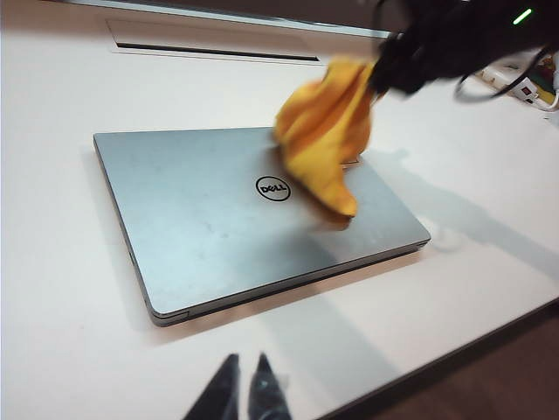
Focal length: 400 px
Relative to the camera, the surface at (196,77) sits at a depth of 60 cm.
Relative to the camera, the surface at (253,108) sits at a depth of 59 cm.
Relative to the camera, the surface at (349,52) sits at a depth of 87 cm.
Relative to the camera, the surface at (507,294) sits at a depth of 47 cm.
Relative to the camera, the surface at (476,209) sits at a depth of 58 cm.
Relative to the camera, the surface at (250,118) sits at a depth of 57 cm.
